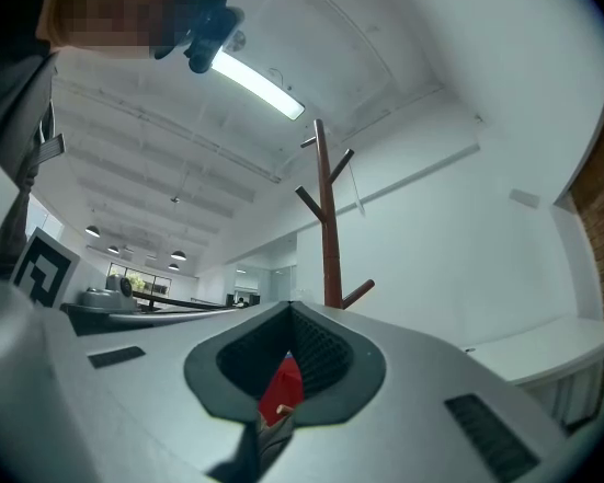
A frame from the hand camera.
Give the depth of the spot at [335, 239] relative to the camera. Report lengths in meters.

Looks like 0.341 m.

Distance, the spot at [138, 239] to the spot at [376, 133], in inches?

It's about 324.3 in.

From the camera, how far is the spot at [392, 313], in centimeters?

Close to 123.5 cm.

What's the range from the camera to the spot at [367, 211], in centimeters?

Roughly 162.1 cm from the viewpoint.

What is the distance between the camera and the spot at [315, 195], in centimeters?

Close to 223.3 cm.

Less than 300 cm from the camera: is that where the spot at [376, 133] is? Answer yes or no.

yes

